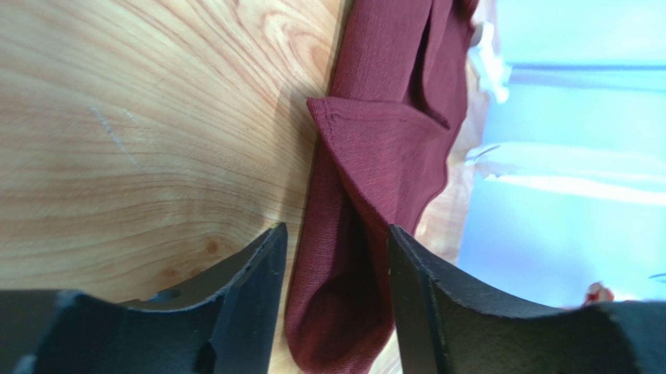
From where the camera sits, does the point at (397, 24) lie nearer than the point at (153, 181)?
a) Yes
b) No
b
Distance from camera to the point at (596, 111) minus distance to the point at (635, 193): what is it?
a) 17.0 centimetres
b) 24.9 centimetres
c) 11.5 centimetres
a
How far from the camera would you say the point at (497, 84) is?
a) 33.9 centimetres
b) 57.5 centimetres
b
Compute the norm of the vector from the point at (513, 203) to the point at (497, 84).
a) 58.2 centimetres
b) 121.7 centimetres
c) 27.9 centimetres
c
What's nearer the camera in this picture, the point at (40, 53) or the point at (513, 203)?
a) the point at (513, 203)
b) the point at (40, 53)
b
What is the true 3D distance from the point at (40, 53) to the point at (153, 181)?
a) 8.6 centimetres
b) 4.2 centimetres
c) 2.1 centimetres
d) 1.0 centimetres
b
